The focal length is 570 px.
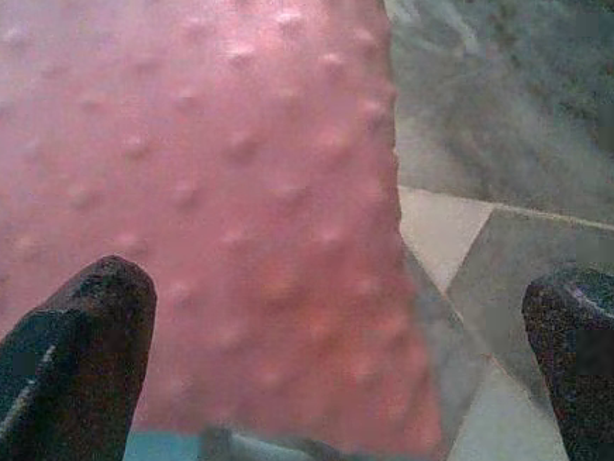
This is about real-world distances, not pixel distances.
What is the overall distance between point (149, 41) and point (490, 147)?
508mm

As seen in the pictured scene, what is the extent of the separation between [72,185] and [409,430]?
119 mm

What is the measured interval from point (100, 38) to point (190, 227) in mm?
64

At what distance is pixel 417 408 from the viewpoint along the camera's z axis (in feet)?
0.57

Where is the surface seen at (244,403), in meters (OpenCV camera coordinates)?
(-0.017, 0.047, 0.155)

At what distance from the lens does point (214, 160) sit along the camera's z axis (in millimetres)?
155

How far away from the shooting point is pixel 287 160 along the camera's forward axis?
158 mm

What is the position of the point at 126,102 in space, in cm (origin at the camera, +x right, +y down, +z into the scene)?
(-5.0, -3.5, 15.9)

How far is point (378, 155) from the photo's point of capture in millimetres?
168

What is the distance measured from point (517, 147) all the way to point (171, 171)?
52.8cm

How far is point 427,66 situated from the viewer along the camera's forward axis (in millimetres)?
677

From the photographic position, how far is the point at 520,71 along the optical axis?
25.82 inches

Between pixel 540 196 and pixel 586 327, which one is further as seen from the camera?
pixel 540 196

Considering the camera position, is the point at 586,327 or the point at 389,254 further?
the point at 389,254

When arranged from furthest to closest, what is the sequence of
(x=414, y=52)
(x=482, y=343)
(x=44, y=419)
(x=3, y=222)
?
(x=414, y=52), (x=482, y=343), (x=3, y=222), (x=44, y=419)

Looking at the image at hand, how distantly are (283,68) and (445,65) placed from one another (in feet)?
1.83

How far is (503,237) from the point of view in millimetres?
561

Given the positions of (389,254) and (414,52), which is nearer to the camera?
(389,254)

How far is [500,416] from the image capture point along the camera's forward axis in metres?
0.48

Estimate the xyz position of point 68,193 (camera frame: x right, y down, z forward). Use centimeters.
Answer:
(-6.3, -1.0, 15.0)

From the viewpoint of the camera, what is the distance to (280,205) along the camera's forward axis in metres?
0.15

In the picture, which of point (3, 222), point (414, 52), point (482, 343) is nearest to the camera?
point (3, 222)

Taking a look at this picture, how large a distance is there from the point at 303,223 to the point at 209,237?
0.03 metres
